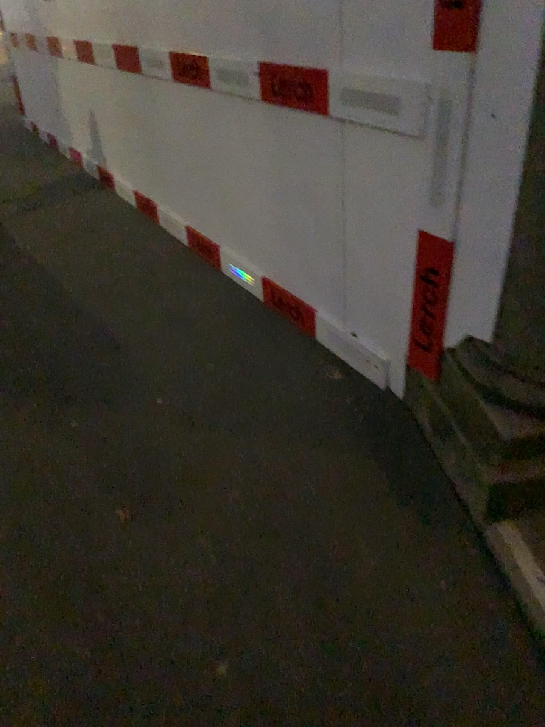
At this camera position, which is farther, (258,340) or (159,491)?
(258,340)

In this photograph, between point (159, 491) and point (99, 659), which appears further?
point (159, 491)

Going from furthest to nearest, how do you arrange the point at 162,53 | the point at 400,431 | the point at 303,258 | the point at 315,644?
the point at 162,53 → the point at 303,258 → the point at 400,431 → the point at 315,644

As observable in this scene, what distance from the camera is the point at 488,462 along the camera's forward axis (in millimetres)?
1729

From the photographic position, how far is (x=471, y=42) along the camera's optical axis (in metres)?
1.52

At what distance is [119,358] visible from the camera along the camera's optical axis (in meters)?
2.72

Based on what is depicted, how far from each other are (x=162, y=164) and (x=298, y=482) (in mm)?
2628

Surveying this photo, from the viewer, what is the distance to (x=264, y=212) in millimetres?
2859

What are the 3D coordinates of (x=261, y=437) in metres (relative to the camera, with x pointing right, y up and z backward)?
(-0.04, -0.30, -2.20)

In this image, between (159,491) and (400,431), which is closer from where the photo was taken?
(159,491)

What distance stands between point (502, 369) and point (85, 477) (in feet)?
4.63

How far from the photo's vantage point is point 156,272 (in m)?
3.53

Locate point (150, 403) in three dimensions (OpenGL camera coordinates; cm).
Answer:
(-49, -19, -242)

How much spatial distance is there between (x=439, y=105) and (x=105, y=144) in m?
3.95

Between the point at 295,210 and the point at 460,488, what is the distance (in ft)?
4.48

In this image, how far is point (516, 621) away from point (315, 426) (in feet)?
3.12

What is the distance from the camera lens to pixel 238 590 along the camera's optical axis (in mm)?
1656

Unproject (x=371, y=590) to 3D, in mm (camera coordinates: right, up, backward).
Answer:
(271, -634, -1622)

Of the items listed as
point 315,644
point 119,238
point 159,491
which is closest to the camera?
point 315,644

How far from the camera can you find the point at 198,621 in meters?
1.58

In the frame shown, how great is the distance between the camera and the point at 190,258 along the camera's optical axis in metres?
3.69

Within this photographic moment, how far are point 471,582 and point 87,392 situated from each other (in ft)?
5.40

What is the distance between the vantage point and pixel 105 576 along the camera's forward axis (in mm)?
1720
